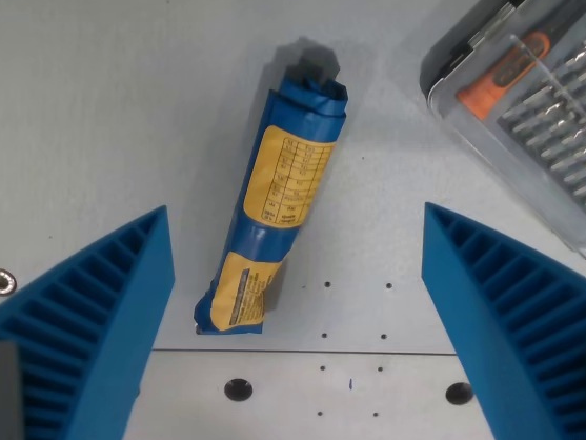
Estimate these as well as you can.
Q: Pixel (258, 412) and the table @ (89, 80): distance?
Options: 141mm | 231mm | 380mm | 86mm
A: 231mm
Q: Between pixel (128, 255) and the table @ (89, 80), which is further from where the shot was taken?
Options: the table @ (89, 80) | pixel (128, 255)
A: the table @ (89, 80)
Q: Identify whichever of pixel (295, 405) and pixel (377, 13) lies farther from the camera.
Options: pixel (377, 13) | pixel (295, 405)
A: pixel (295, 405)
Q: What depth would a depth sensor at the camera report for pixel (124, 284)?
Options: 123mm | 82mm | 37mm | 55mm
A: 123mm
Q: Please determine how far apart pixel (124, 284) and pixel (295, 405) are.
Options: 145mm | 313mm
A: 313mm
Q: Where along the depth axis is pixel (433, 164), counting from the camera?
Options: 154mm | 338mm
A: 338mm
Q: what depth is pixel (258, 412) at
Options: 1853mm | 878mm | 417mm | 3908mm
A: 417mm
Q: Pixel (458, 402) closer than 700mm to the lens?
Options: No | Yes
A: Yes
